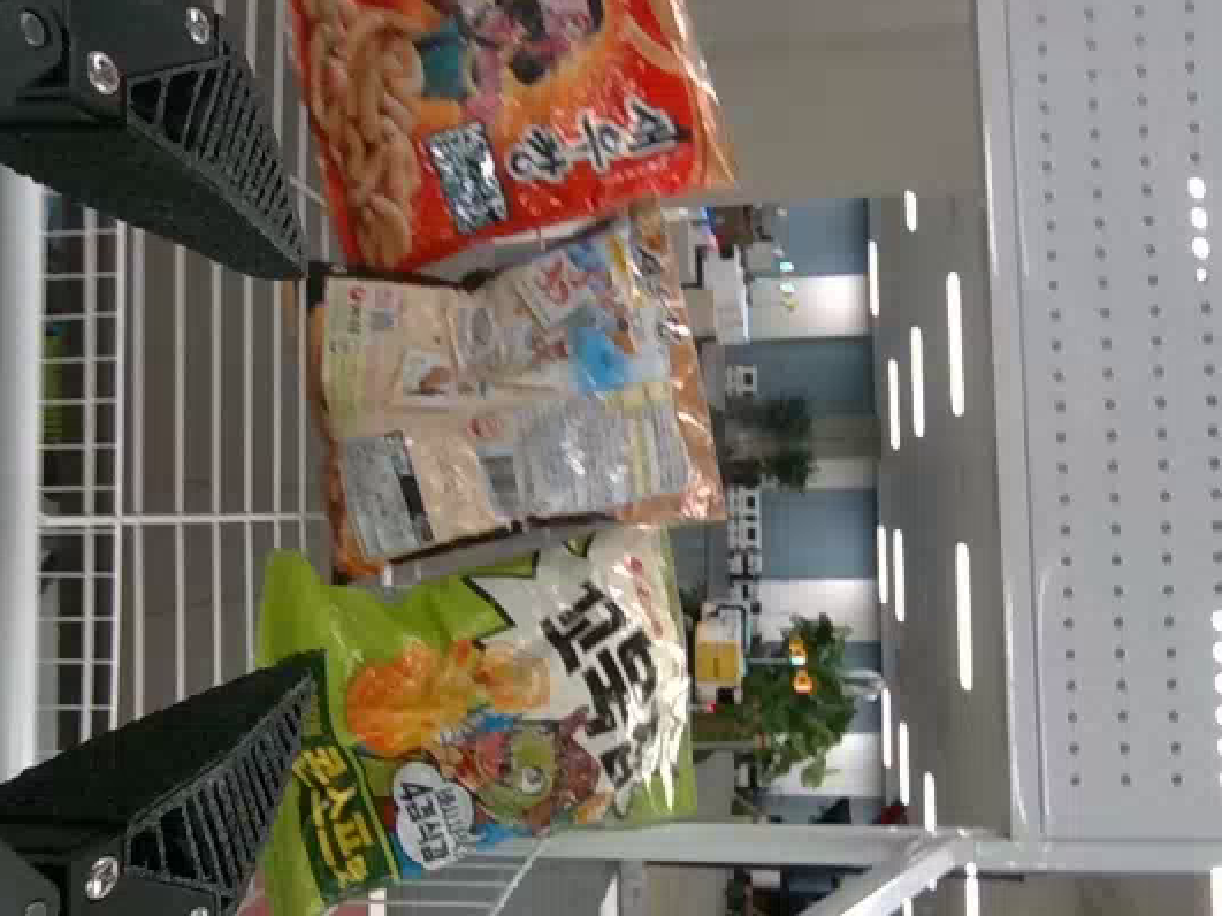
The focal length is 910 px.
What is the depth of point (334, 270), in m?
0.45
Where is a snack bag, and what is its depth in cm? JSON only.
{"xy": [516, 88], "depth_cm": 45.0}
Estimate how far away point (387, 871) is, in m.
0.40
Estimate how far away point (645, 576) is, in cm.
49.6
